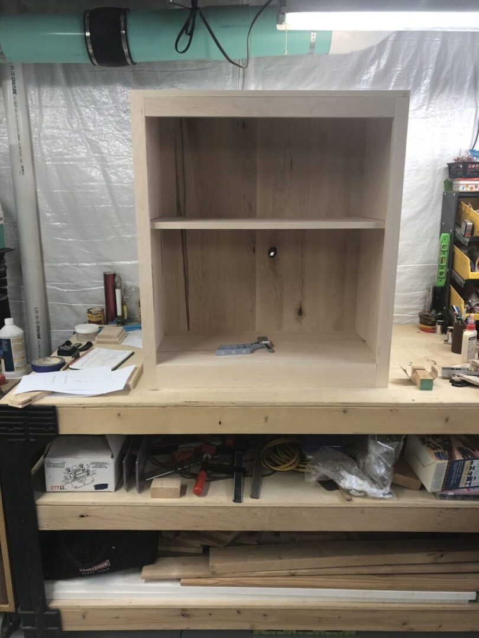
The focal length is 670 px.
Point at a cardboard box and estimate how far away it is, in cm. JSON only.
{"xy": [83, 463], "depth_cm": 189.2}
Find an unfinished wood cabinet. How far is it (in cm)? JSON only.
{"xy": [266, 236], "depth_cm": 210.8}
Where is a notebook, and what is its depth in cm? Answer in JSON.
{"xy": [101, 358], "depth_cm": 207.7}
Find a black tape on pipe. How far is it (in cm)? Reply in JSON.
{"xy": [107, 37], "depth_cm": 202.6}
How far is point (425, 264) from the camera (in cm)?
242.5
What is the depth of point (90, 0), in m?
2.188
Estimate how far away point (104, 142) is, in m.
2.315
